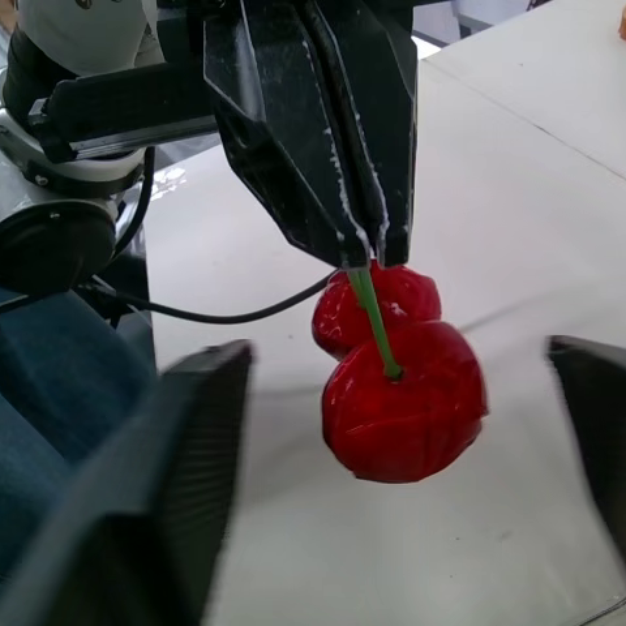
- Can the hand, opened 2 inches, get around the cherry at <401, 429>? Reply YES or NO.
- YES
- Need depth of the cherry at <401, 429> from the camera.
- Approx. 9.0 centimeters
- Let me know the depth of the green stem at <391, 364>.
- Approx. 9.2 centimeters
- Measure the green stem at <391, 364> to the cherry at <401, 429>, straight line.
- Approx. 1.1 centimeters
